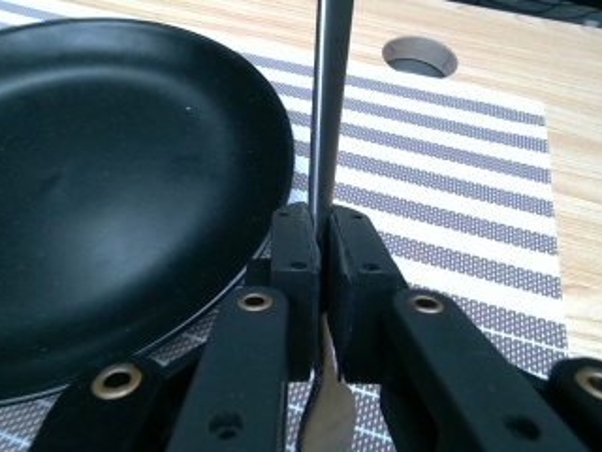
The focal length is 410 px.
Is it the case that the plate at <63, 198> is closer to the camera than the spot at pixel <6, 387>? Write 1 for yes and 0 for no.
0
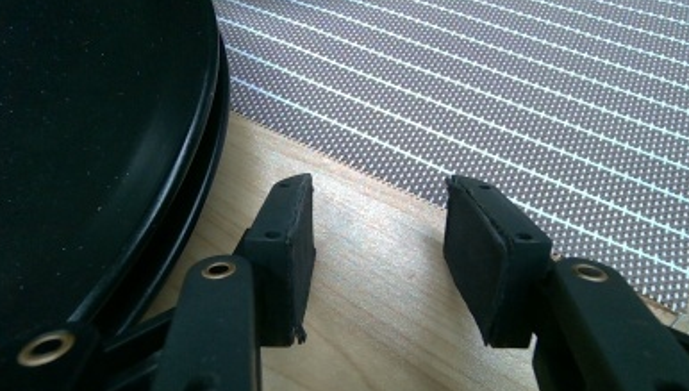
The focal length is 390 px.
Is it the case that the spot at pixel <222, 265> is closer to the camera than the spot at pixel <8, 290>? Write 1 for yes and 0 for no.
1
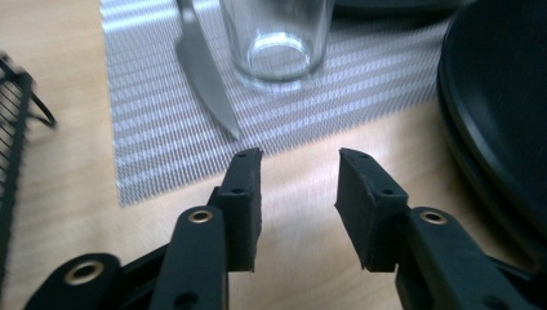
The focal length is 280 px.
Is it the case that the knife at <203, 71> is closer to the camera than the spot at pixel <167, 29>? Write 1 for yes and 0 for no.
1
